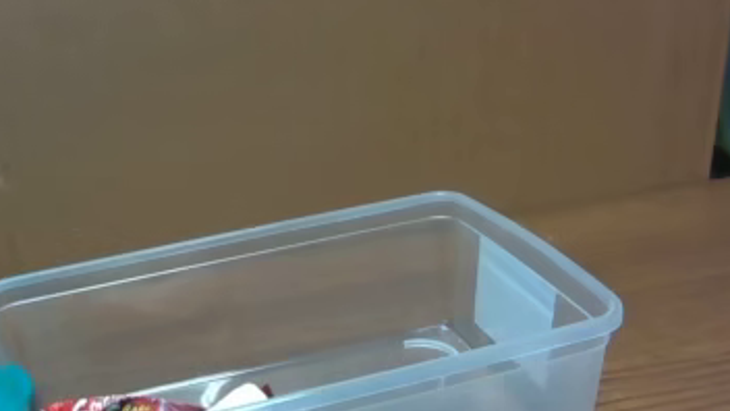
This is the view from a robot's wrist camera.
the spot at pixel (191,152) depth estimate:
57.8 centimetres
the spot at pixel (515,320) vs the spot at pixel (390,337) closest:
the spot at pixel (515,320)
further back: the spot at pixel (384,308) or the spot at pixel (556,368):
the spot at pixel (384,308)
sensor-to-spot at pixel (650,248) distance:
58.3 centimetres
camera range to the spot at pixel (465,214):
44.4 centimetres
